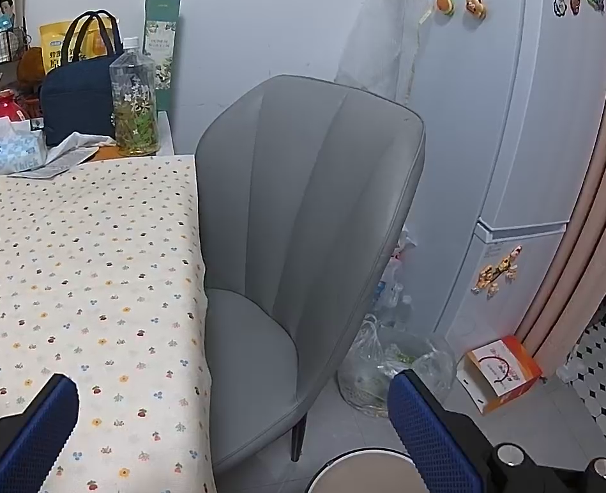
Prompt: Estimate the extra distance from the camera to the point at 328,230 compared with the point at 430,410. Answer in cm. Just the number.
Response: 57.4

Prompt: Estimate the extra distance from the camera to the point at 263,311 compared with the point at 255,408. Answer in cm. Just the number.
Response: 20.1

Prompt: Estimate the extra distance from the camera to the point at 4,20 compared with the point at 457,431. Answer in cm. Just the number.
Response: 58.5

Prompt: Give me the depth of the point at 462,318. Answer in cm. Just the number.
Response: 112.8

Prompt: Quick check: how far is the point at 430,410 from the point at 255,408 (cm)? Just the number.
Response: 58.8

